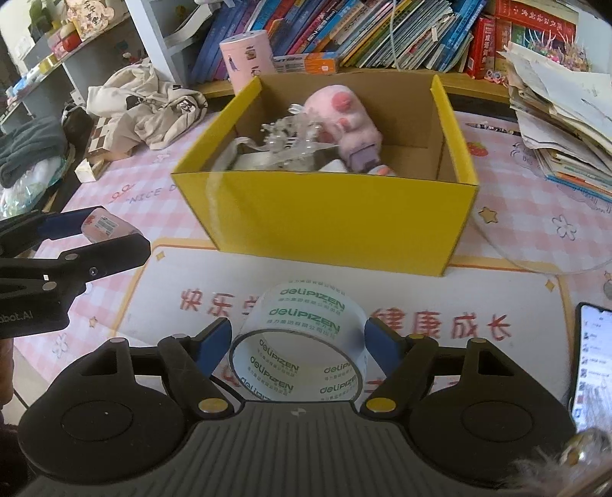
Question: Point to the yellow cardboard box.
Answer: (x=325, y=214)

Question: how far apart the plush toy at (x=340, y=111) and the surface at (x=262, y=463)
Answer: 31.7 centimeters

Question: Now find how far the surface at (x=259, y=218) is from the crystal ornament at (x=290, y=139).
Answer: 10.5 centimeters

